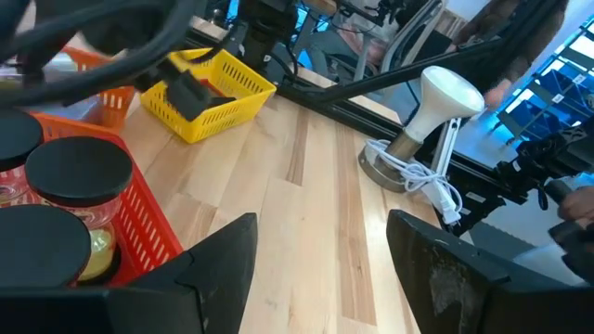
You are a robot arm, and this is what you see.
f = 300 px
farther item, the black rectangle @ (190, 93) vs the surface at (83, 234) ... The black rectangle @ (190, 93).
